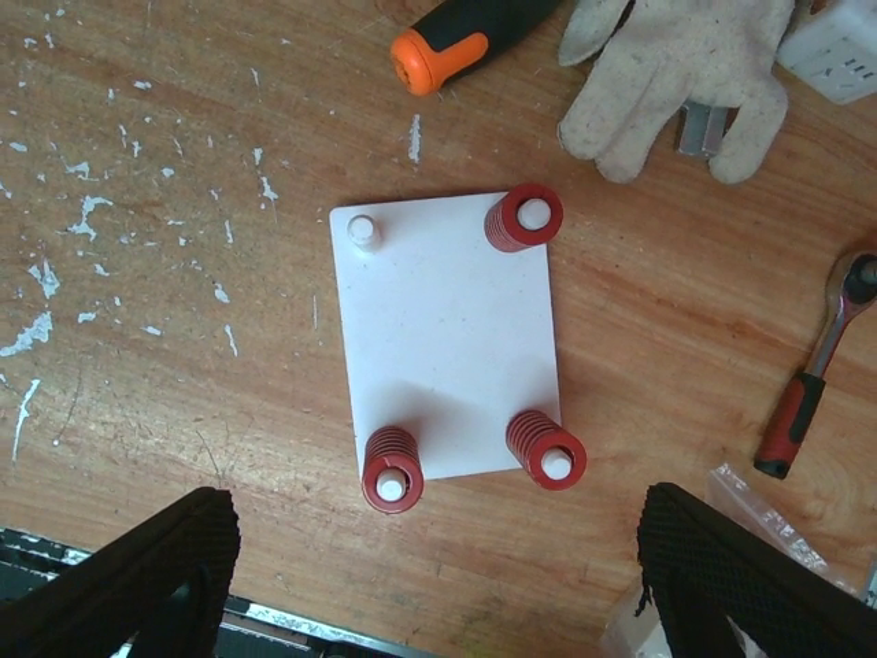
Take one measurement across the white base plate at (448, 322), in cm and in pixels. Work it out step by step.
Actual size ~ 15.8 cm
Edge pixels: (434, 199), (465, 474)
Apparent size = sqrt((465 - 434)**2 + (474 - 199)**2) = 277 px
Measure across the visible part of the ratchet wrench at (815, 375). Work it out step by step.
Actual size ~ 14.8 cm
Edge pixels: (774, 475), (867, 251)
Apparent size = sqrt((867 - 774)**2 + (475 - 251)**2) = 243 px
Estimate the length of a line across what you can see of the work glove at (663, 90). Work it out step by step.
Actual size ~ 10.8 cm
Edge pixels: (583, 89), (784, 92)
Apparent size = sqrt((784 - 583)**2 + (92 - 89)**2) = 201 px
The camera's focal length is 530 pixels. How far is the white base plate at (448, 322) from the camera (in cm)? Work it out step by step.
Distance from the camera = focal length * actual size / apparent size = 530 * 15.8 / 277 = 30.2 cm
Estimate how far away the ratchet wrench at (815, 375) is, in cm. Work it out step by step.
Distance from the camera = focal length * actual size / apparent size = 530 * 14.8 / 243 = 32.3 cm
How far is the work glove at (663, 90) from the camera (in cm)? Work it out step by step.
Distance from the camera = focal length * actual size / apparent size = 530 * 10.8 / 201 = 28.5 cm
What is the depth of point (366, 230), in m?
0.239
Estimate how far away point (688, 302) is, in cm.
32.9
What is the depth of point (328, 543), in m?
0.322
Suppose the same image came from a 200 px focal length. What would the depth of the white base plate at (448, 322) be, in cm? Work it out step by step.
Distance from the camera = focal length * actual size / apparent size = 200 * 15.8 / 277 = 11.4 cm
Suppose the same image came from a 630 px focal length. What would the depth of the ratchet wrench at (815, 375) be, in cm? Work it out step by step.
Distance from the camera = focal length * actual size / apparent size = 630 * 14.8 / 243 = 38.4 cm
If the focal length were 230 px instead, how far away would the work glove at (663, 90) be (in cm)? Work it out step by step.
Distance from the camera = focal length * actual size / apparent size = 230 * 10.8 / 201 = 12.4 cm
